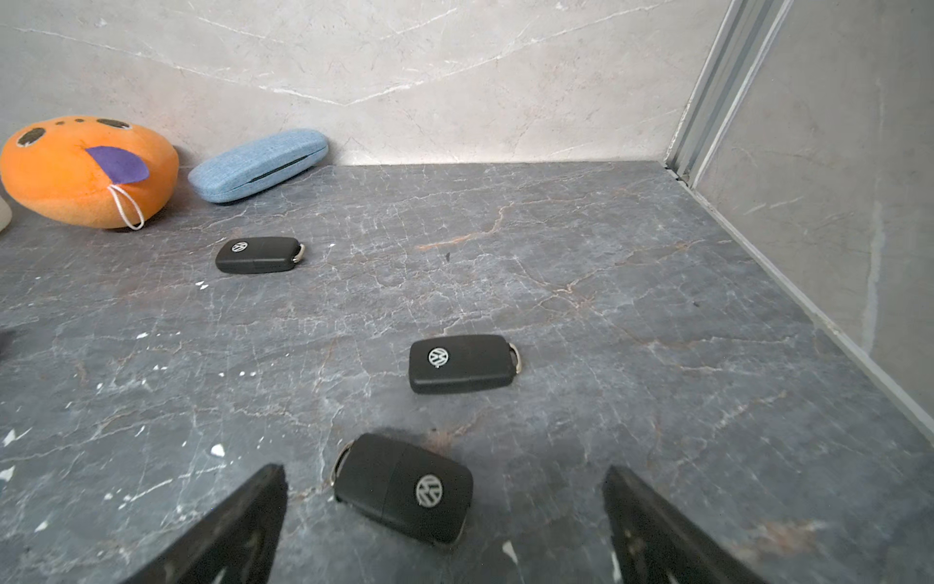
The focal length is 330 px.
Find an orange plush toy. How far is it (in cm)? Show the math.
Pixel: (92, 171)
Edges: (80, 224), (95, 117)
Size in the image = √((95 - 80)² + (224 - 117)²) = 108 px
True size ≈ 8.9 cm
Depth = focal length × true size / size in the image = 330 × 8.9 / 108 = 27.2 cm
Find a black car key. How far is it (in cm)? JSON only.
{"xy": [404, 485], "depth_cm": 15.4}
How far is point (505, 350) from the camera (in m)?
0.206
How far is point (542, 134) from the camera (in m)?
0.419
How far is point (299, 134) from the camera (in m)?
0.395
